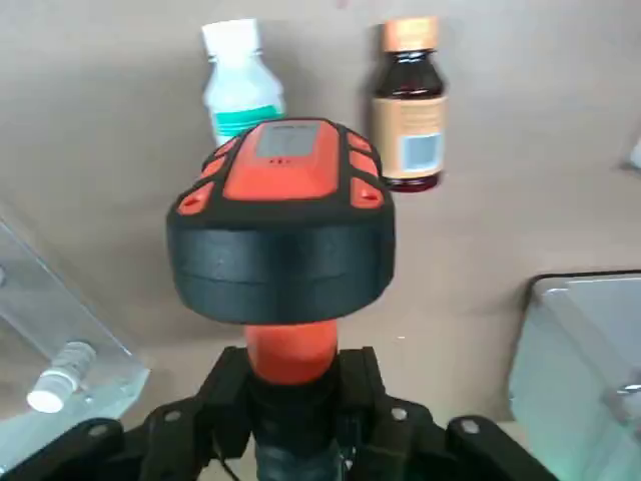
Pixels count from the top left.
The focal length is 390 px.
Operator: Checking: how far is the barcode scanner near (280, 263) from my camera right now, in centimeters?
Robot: 8.1 cm.
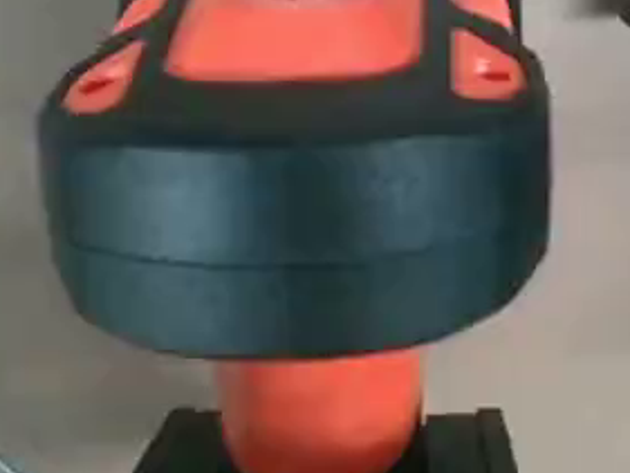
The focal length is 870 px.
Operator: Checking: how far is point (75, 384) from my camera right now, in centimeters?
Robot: 33.7 cm.
